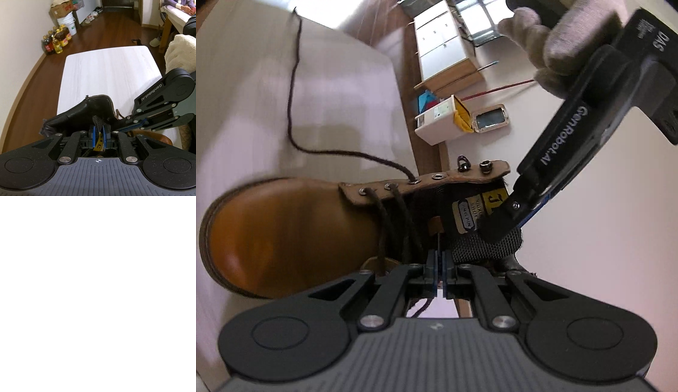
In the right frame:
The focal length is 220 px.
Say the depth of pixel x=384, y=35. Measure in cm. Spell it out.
one hundred sixty-six centimetres
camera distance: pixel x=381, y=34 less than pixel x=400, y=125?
nope
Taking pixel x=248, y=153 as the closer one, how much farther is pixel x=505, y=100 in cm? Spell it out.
one hundred forty-five centimetres
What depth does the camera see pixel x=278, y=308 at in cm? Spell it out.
five centimetres
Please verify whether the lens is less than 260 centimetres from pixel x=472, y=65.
yep
